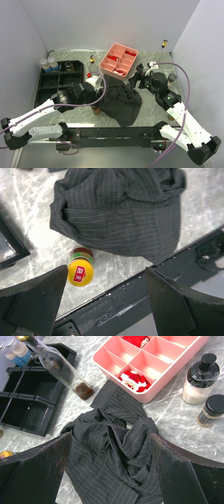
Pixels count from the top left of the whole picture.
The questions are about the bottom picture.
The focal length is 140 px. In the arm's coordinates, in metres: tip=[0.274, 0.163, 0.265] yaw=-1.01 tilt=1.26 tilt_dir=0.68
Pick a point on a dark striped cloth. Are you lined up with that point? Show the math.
Dark striped cloth: at (112, 441)
Where the gripper would land if it went straight down: (140, 454)
Error right in the image ≈ -0.055 m
Error up in the image ≈ 0.027 m
Image right, in the arm's axes = (cos(yaw), sin(yaw)) = (cos(-1.01), sin(-1.01)) = (0.532, -0.847)
Image up, in the arm's axes = (-sin(yaw), cos(yaw)) = (0.847, 0.532)
Move = error right × image right + error up × image up = -0.055 × (0.532, -0.847) + 0.027 × (0.847, 0.532) = (-0.006, 0.061) m
New position = tip + move = (0.274, 0.163) + (-0.006, 0.061) = (0.268, 0.224) m
Distance to move = √((-0.006)² + 0.061²) = 0.061 m
Lined up (within 0.02 m)? 0.061 ≥ 0.02, so no
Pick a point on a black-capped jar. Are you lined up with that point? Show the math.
Black-capped jar: at (200, 379)
Where the gripper would land if it went straight down: (140, 454)
Error right in the image ≈ 0.137 m
Error up in the image ≈ 0.142 m
Image right, in the arm's axes = (cos(yaw), sin(yaw)) = (cos(-1.01), sin(-1.01)) = (0.532, -0.847)
Image up, in the arm's axes = (-sin(yaw), cos(yaw)) = (0.847, 0.532)
Move = error right × image right + error up × image up = 0.137 × (0.532, -0.847) + 0.142 × (0.847, 0.532) = (0.193, -0.040) m
New position = tip + move = (0.274, 0.163) + (0.193, -0.040) = (0.467, 0.123) m
Distance to move = √(0.193² + (-0.040)²) = 0.197 m
Lined up (within 0.02 m)? 0.197 ≥ 0.02, so no
